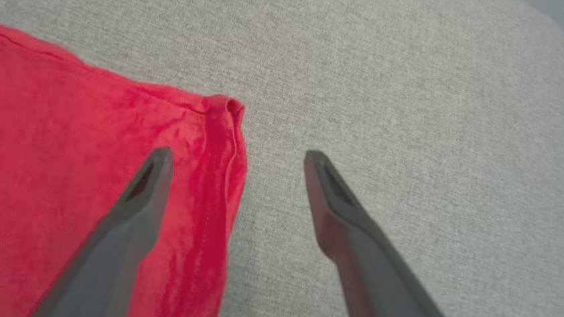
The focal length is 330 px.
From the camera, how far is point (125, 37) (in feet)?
0.447

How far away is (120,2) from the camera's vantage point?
0.453 ft

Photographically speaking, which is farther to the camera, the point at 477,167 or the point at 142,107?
the point at 477,167

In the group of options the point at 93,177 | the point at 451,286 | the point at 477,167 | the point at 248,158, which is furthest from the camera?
the point at 477,167

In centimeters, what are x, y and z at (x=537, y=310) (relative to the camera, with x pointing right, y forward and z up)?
(14.1, 21.2, -8.4)

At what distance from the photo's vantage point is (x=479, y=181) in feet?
0.690

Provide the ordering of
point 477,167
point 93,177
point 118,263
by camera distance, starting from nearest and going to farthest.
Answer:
1. point 118,263
2. point 93,177
3. point 477,167

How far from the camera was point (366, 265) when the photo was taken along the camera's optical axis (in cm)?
7.5

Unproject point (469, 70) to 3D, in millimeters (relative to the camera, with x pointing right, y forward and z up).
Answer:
(118, 228, 57)

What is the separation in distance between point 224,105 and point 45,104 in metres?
0.076

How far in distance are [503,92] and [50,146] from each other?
267 mm

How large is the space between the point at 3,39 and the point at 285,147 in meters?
0.134

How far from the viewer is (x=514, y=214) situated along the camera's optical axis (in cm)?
21.7

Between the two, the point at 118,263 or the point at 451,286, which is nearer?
the point at 118,263

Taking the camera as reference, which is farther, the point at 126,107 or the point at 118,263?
the point at 126,107

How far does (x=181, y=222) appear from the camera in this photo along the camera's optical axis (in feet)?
0.448

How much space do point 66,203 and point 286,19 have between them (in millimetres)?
140

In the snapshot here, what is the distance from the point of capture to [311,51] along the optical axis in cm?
17.9

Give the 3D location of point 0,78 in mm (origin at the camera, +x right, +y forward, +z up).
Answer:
(-114, 114, 32)

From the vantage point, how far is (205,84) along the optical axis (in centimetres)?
14.9

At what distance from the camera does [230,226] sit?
0.143 m

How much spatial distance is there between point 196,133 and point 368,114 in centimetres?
9.4

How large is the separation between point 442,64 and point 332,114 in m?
0.092
